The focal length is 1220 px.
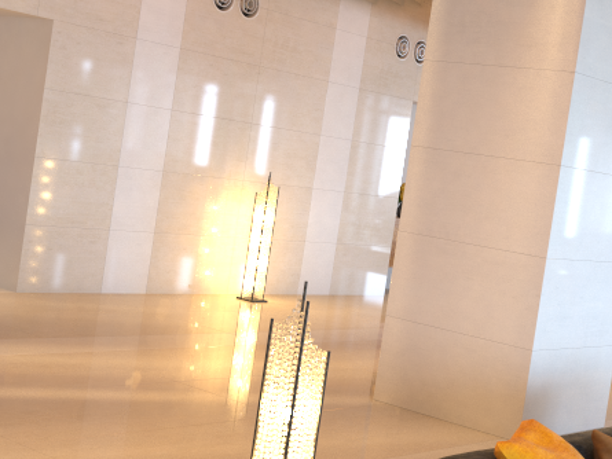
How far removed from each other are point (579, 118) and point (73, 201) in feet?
18.9

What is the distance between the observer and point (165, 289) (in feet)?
43.3

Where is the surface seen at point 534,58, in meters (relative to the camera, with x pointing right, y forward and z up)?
(1.55, 8.16, 1.16)

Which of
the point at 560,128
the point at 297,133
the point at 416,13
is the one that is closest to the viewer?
the point at 560,128

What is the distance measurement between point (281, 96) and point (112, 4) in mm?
2652

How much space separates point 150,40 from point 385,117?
13.3 feet

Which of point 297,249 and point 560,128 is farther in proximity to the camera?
point 297,249

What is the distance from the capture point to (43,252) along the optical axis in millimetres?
11939

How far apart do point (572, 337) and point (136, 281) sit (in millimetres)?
5716

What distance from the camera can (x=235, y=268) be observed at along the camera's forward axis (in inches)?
549

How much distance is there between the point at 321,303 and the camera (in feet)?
47.0

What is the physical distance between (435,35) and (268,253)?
17.6 ft

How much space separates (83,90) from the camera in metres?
12.0

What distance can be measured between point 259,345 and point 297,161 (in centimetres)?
425

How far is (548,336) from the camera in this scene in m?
8.20

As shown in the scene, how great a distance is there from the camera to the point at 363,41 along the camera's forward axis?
15047 millimetres

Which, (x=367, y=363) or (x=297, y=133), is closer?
(x=367, y=363)

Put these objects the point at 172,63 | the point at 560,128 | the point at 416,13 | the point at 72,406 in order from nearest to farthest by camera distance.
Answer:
1. the point at 72,406
2. the point at 560,128
3. the point at 172,63
4. the point at 416,13

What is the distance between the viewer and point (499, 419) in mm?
8202

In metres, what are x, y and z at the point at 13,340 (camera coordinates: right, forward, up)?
(-2.18, 9.33, -0.83)

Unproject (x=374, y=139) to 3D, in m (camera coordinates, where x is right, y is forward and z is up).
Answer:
(0.88, 15.49, 1.15)

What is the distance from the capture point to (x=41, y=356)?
885 cm

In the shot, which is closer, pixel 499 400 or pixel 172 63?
pixel 499 400
